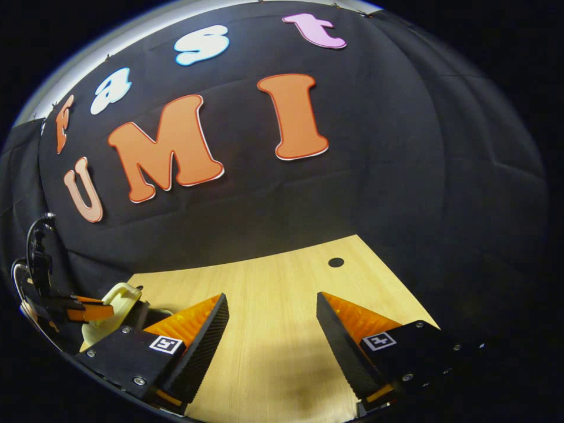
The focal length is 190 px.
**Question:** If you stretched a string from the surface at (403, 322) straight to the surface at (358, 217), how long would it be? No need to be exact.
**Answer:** 45 centimetres

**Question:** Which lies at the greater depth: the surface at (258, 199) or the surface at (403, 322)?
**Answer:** the surface at (258, 199)

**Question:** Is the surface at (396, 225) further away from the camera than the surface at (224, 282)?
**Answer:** yes

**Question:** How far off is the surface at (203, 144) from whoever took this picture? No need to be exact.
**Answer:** 45 centimetres

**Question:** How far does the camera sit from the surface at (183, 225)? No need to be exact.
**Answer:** 57 centimetres

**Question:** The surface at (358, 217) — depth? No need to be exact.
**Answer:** 65 centimetres

